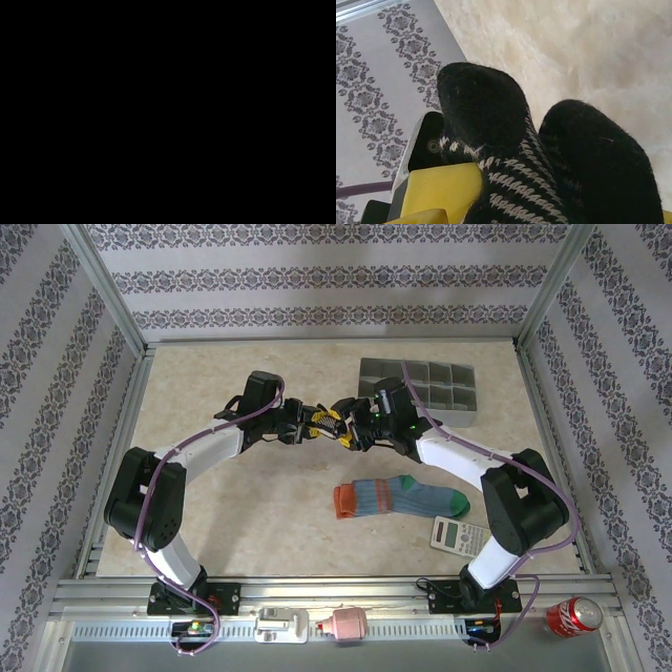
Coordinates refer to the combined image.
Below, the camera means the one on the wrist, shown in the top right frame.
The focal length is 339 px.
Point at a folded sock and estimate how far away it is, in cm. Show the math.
Location: (584, 172)
Edges: (588, 214), (654, 178)
Apparent size = sqrt((654 - 588)^2 + (214 - 178)^2) = 75 px
Actual size ≈ 1.9 cm
Distance = focal length * actual size / apparent size = 339 * 1.9 / 75 = 8.6 cm
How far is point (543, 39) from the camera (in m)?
0.352
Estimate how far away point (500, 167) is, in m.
0.096
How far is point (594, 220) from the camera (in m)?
0.083
